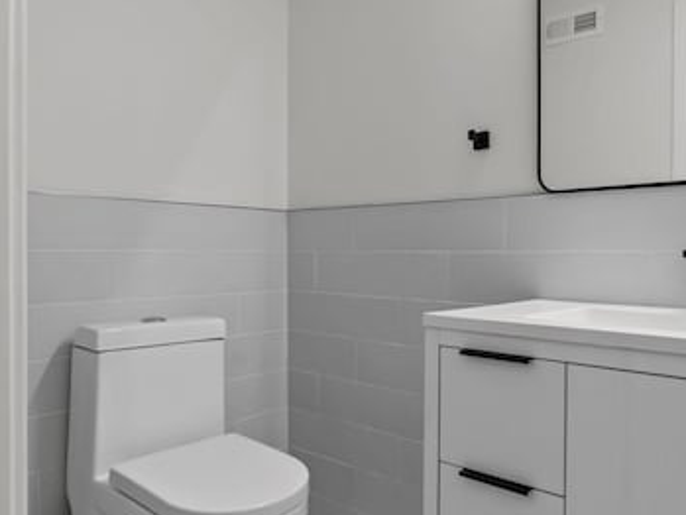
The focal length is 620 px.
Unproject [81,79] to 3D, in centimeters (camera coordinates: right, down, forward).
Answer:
(-76, -53, 202)

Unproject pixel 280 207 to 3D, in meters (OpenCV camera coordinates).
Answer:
(-0.23, -0.19, 2.48)

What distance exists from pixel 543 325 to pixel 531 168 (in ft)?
2.34

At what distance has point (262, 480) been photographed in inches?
63.0

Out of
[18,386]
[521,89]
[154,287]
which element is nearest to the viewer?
[18,386]

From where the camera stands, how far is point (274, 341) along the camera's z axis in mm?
2453

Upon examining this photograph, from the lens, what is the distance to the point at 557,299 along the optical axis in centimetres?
165

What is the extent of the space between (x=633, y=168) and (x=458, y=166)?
0.57 m

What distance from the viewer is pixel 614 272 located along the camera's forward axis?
153cm

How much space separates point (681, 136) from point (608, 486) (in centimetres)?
87

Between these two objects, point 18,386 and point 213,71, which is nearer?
point 18,386

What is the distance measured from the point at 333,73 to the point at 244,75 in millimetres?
326

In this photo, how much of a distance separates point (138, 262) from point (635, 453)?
1.63 m

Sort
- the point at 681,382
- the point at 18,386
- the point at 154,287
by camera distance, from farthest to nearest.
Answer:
the point at 154,287
the point at 681,382
the point at 18,386

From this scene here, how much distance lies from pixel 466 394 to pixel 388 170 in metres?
1.02

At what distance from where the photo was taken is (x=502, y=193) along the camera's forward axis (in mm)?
1794

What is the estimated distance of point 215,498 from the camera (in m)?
1.51

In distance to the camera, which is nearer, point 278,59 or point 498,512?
point 498,512

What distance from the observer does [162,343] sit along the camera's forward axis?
6.38 feet

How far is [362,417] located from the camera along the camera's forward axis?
2.19 metres

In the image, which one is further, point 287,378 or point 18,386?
point 287,378

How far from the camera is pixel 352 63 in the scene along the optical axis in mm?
2240

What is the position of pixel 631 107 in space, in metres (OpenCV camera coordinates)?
(0.74, -0.39, 1.50)
